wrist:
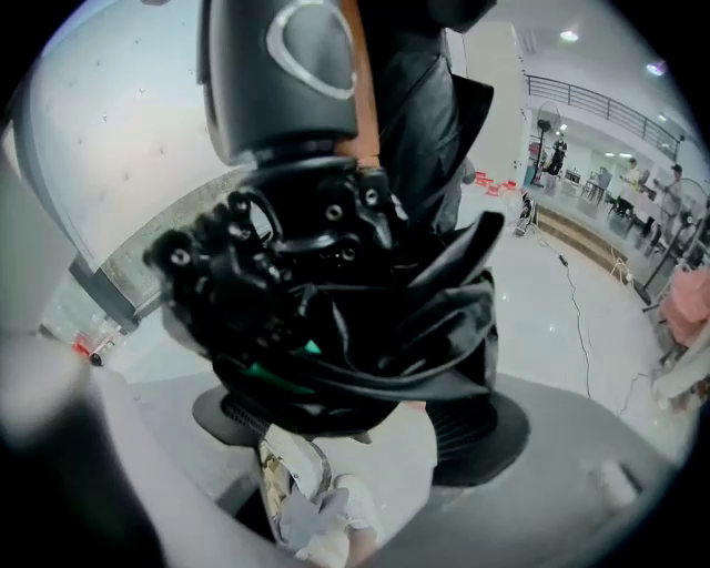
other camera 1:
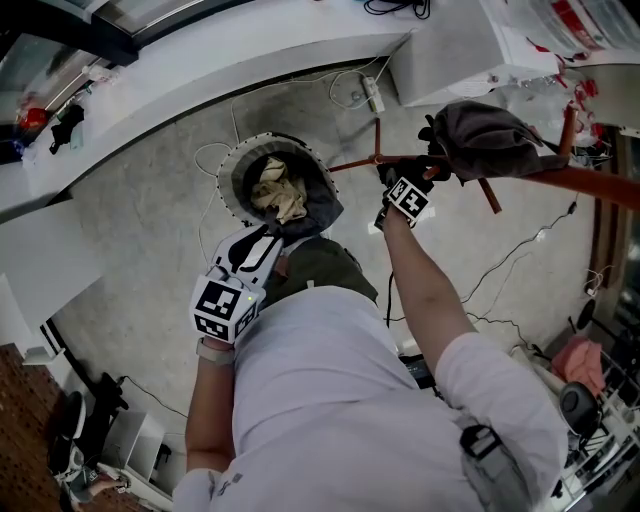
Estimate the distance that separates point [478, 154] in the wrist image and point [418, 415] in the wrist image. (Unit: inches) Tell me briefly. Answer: roughly 75.9 inches
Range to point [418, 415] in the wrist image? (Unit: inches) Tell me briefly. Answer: It's about 20.8 inches away.
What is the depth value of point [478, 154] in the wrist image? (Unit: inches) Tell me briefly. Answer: Its depth is about 41.8 inches.
